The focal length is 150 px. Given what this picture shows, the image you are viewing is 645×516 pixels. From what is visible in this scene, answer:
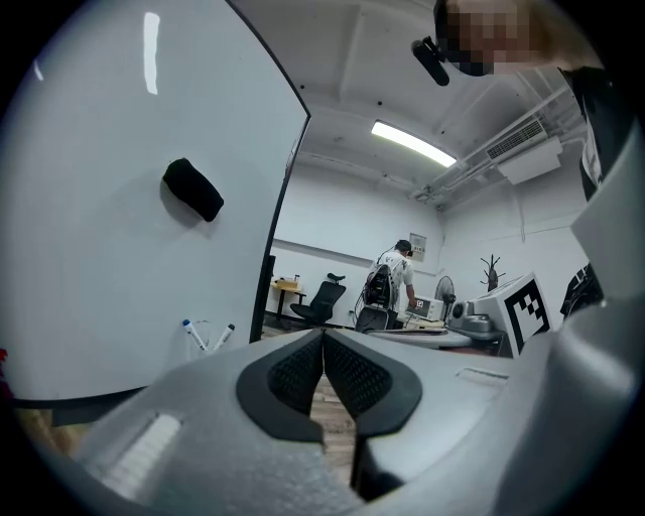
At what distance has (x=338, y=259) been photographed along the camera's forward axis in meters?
2.918

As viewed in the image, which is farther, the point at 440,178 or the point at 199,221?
the point at 440,178

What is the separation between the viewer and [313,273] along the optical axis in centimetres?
284.1

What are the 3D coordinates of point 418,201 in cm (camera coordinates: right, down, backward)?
(234.5, -132.7, -319.5)

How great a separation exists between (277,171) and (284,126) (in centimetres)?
16.2

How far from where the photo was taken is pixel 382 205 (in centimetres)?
310.5

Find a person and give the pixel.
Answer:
(397,281)

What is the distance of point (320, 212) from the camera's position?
2.965 metres

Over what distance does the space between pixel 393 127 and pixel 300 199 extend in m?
2.044

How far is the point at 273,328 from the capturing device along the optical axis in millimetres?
2210

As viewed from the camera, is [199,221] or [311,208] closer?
[199,221]

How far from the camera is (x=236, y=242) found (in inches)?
13.27

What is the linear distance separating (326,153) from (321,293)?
2.732 meters

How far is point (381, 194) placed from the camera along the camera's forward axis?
123.27 inches

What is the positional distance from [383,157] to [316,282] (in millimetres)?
2826

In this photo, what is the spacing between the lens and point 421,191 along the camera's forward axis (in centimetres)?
284.5

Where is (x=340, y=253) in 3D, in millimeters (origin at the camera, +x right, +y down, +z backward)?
(357, -46, -2920)

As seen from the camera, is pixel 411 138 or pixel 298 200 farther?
pixel 298 200
